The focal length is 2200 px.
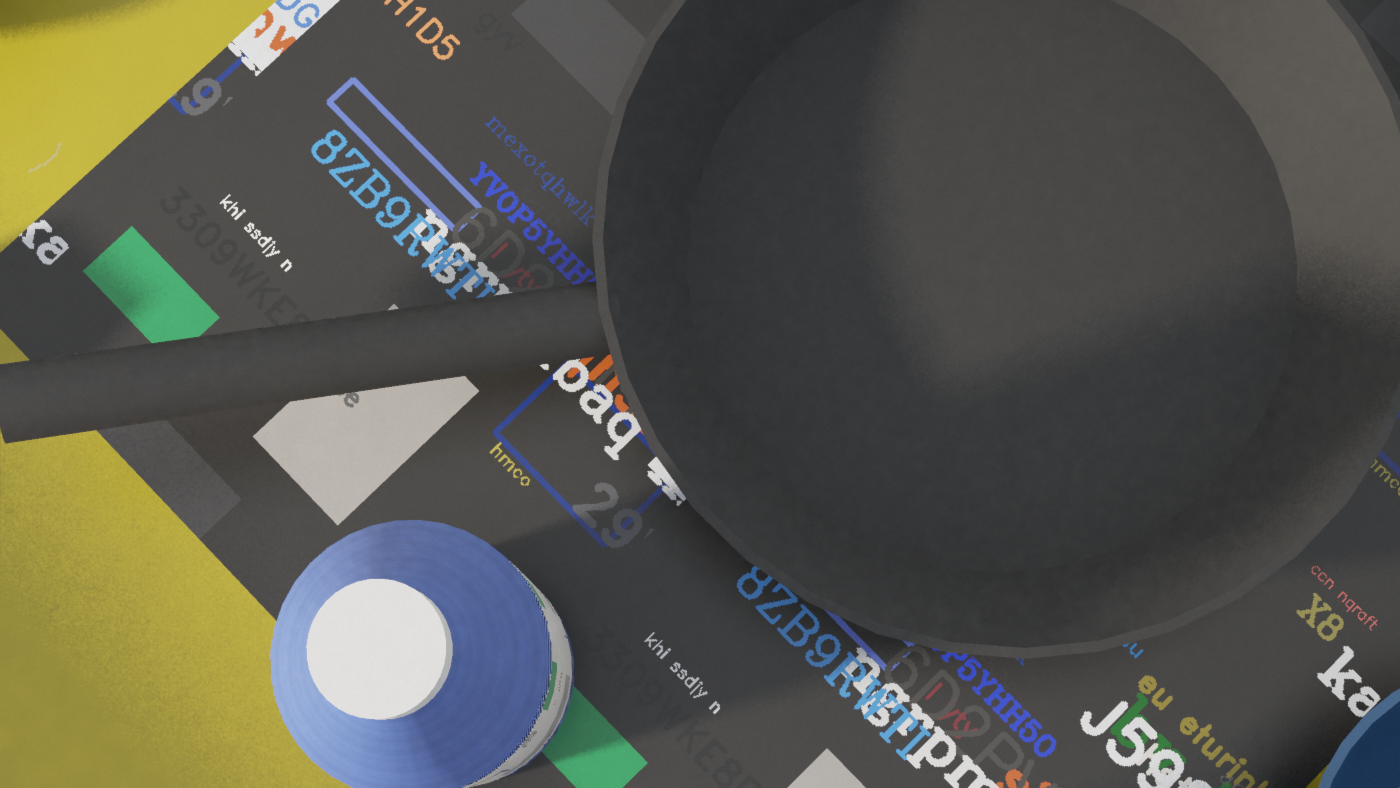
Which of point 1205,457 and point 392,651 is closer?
point 392,651

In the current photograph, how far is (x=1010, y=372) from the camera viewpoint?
66.3cm

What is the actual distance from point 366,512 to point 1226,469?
25.9 cm

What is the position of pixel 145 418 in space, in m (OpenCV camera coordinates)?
(-0.152, 0.007, 0.602)

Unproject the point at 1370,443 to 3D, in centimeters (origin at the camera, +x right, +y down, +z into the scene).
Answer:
(18.9, 1.4, 62.0)

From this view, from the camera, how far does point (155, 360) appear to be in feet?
1.965

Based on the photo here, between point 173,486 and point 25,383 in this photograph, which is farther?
point 173,486

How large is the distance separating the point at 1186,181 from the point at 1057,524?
11.4 cm

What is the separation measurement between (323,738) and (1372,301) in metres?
0.330

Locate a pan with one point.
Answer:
(941, 305)

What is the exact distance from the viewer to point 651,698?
25.66 inches

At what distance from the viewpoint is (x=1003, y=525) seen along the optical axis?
65.6 cm

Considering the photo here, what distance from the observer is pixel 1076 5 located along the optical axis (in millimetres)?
681

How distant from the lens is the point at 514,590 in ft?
1.719

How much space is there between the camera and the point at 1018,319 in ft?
2.185

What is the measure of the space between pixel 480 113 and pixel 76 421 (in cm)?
16.1

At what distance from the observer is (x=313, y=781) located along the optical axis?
64.8 centimetres

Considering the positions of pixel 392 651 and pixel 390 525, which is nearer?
pixel 392 651
